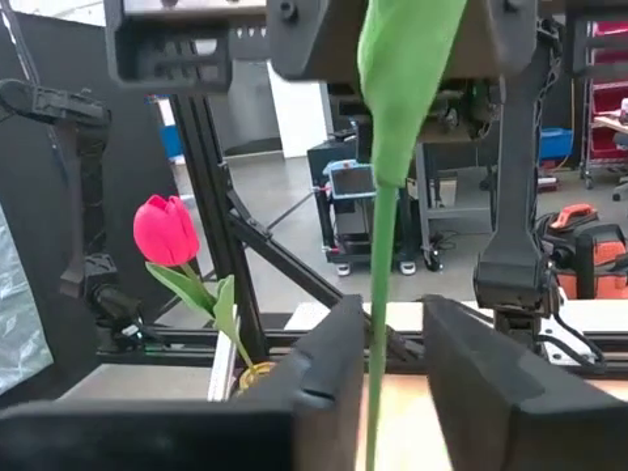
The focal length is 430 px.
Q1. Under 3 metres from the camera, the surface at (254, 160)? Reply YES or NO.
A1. NO

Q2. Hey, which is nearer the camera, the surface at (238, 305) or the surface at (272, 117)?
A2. surface at (238, 305)

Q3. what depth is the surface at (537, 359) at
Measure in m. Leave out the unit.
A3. 0.07

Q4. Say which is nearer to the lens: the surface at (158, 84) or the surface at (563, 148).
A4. surface at (158, 84)

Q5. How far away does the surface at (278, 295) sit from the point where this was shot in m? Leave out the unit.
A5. 2.71

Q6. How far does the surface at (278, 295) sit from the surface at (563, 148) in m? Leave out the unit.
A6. 2.92

